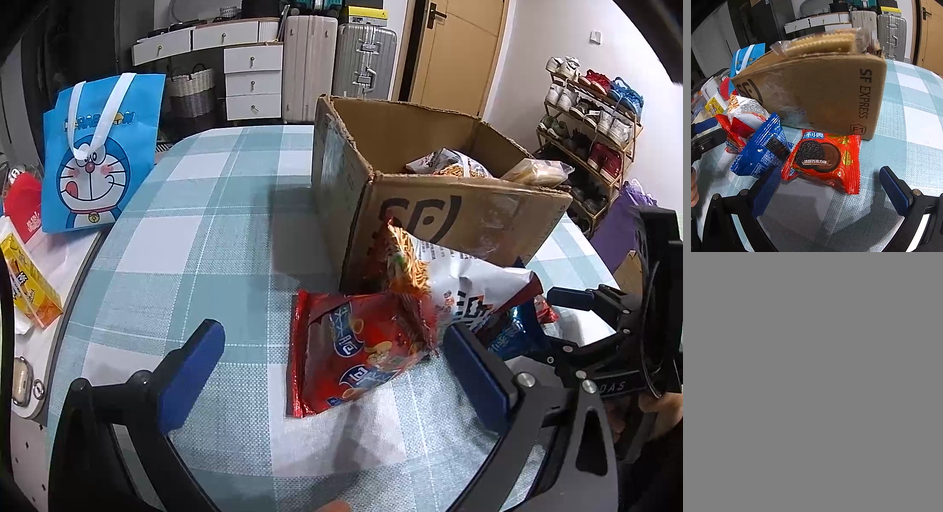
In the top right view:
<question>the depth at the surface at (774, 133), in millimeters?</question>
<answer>about 107 mm</answer>
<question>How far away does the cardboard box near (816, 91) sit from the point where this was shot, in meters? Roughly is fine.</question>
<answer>about 0.11 m</answer>
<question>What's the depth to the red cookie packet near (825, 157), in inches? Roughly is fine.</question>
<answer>about 4 in</answer>
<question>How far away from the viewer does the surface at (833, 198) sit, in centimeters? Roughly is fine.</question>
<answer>about 10 cm</answer>
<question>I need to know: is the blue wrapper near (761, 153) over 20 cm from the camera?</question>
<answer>no</answer>
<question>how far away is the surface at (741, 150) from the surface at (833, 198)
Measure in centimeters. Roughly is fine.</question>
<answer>about 15 cm</answer>
